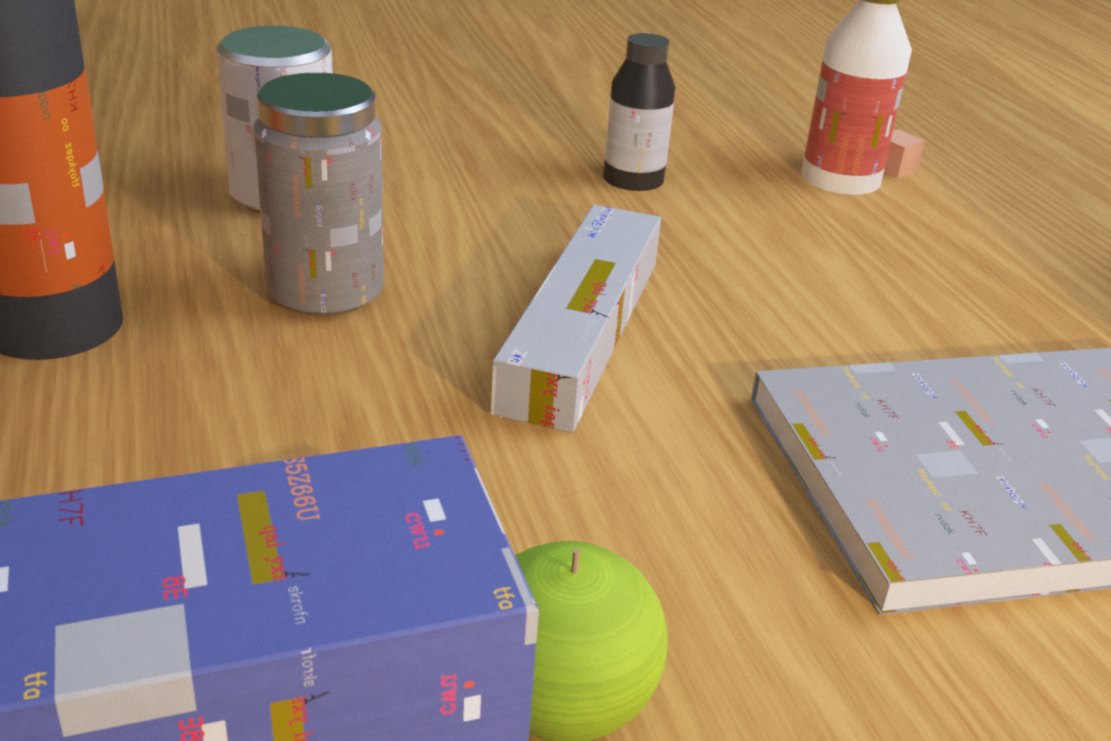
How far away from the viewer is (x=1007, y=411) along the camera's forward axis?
0.644 m

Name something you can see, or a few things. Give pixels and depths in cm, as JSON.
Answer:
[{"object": "bottle", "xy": [640, 115], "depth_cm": 86.3}, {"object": "jar", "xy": [320, 192], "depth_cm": 66.8}]

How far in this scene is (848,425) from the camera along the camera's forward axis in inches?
24.56

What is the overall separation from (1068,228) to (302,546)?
2.558ft

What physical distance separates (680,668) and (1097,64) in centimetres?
97.7

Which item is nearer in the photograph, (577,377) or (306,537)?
(306,537)

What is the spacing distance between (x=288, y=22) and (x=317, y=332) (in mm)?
578

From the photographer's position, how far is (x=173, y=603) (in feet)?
0.785

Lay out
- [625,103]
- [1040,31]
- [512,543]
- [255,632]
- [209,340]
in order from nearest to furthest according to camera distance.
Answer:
1. [255,632]
2. [512,543]
3. [209,340]
4. [625,103]
5. [1040,31]

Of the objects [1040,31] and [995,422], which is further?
[1040,31]

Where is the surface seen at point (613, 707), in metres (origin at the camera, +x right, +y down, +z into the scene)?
(0.021, 0.122, 0.435)

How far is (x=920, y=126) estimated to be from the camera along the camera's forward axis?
41.15 inches

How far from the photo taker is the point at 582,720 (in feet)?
1.423

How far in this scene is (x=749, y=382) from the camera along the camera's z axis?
68.8cm

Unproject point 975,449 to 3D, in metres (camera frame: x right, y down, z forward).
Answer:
(0.213, 0.040, 0.614)

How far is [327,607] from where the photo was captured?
0.790 ft

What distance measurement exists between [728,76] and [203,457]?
2.283 feet

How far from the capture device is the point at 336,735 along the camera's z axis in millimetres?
246
